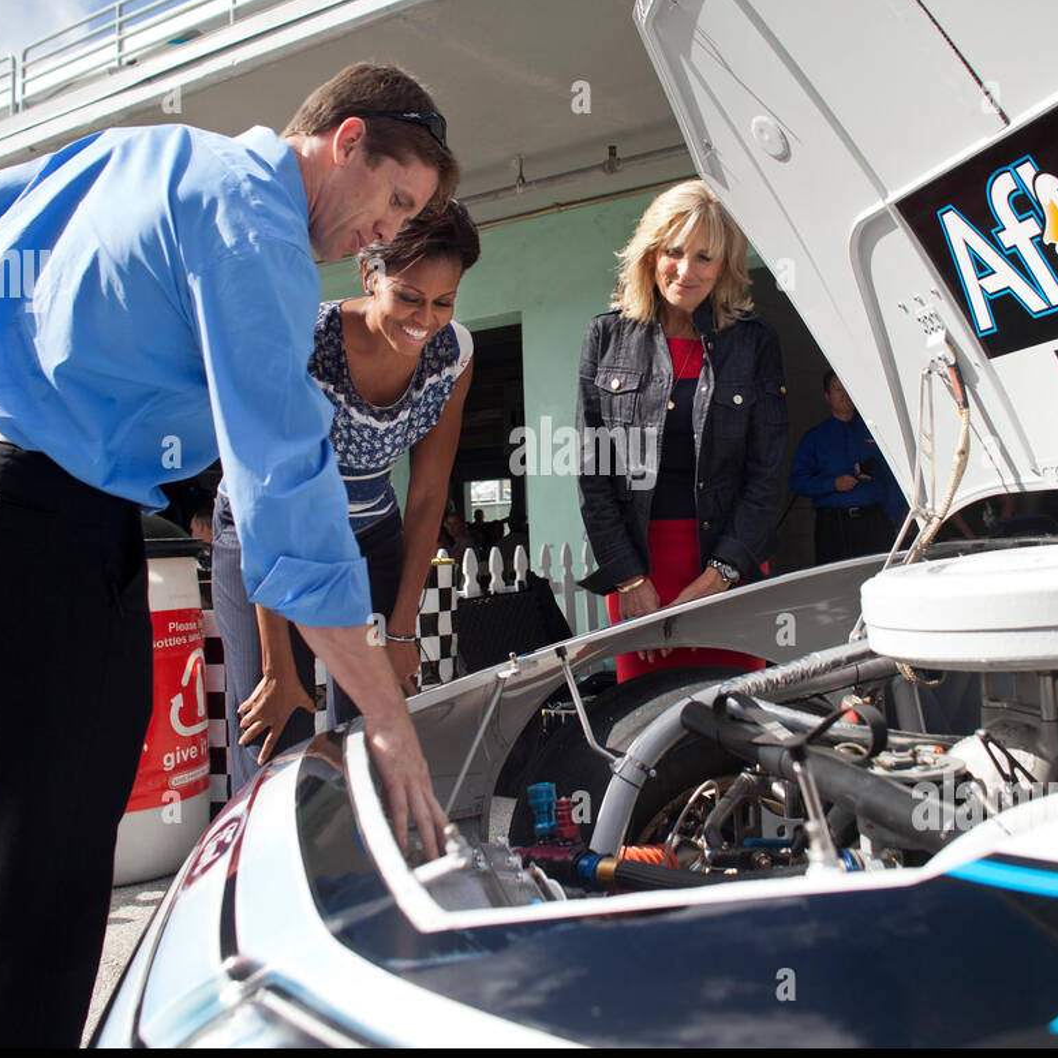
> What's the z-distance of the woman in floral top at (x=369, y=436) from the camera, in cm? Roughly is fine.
About 247 centimeters.
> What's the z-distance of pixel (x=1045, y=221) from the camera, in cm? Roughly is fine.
About 177 centimeters.
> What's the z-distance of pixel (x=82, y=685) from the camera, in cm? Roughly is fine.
About 149 centimeters.
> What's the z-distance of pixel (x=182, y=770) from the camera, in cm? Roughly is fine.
About 337 centimeters.
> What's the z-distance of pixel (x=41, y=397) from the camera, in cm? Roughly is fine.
About 144 centimeters.
